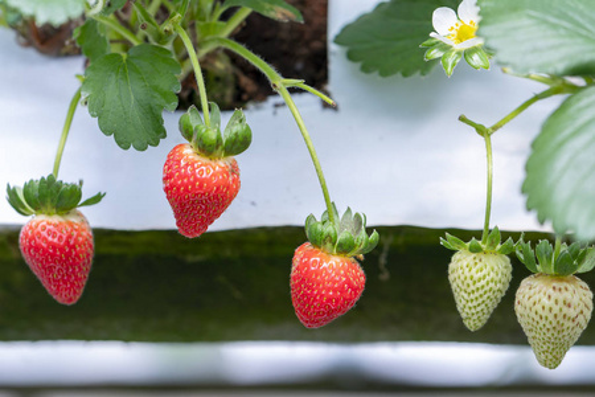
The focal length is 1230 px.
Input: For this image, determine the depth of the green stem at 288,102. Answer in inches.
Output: 19.6
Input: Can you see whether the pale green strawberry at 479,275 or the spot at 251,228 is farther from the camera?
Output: spot at 251,228
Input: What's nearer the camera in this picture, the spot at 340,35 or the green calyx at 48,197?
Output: green calyx at 48,197
